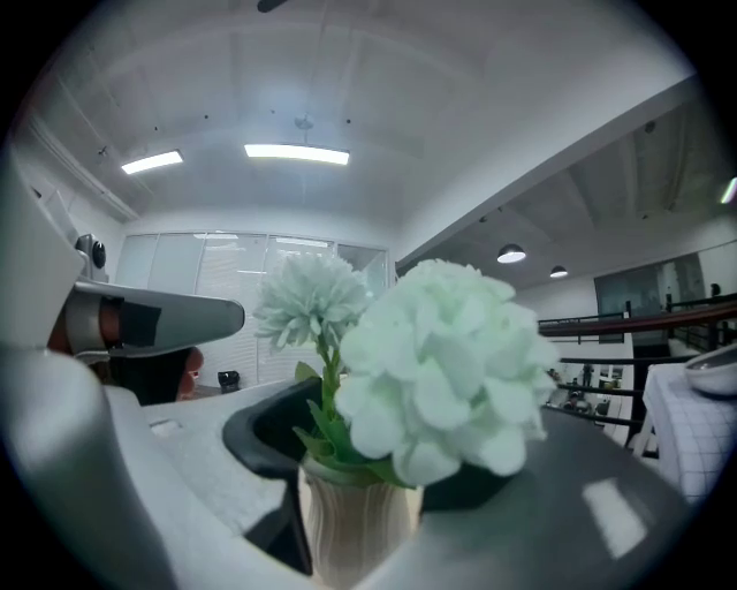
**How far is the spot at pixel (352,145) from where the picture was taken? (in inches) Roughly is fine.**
87 in

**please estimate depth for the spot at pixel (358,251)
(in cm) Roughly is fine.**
317 cm

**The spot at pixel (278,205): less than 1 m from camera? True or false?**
false

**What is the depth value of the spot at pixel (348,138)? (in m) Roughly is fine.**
2.09 m

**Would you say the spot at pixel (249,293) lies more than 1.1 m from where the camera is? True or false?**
true

